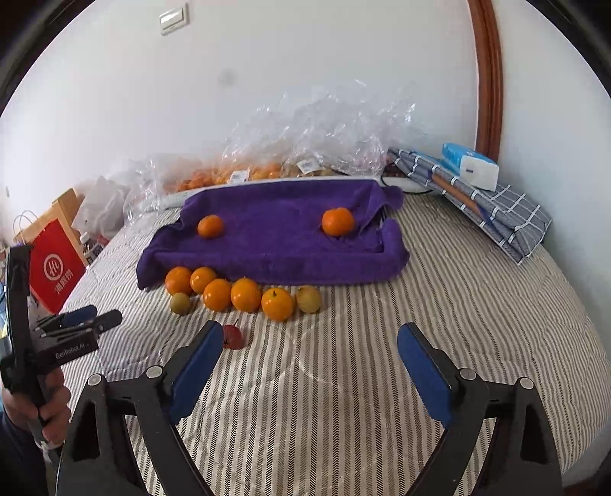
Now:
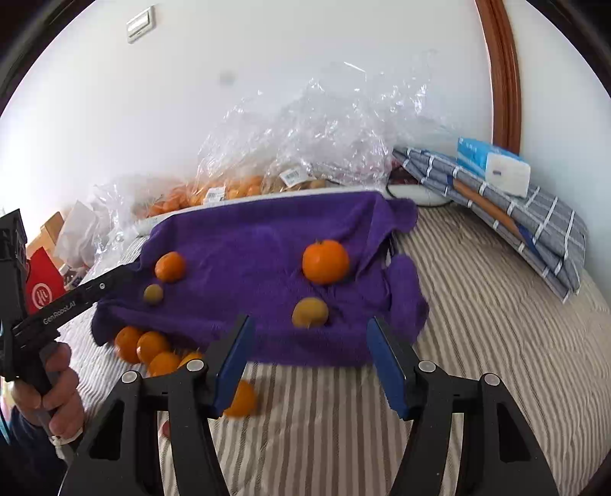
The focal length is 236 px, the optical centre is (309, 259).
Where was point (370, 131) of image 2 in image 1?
[371, 135]
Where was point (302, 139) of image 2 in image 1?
[315, 137]
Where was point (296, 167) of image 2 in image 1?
[310, 158]
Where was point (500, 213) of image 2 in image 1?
[466, 199]
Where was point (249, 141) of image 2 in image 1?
[270, 135]
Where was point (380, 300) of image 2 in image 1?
[375, 247]
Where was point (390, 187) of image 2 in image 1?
[384, 178]
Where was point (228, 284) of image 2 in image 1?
[262, 238]
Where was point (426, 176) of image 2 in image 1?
[412, 171]
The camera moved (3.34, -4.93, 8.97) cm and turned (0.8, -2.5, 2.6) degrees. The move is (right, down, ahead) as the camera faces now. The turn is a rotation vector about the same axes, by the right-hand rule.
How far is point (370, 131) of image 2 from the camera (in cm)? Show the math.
Match in image 1: (371, 135)
Lens distortion: too large to triangulate
Depth by eye: about 28.5 cm
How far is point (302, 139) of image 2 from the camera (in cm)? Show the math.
Match in image 1: (315, 137)
Lens distortion: too large to triangulate
Depth by eye: about 36.5 cm
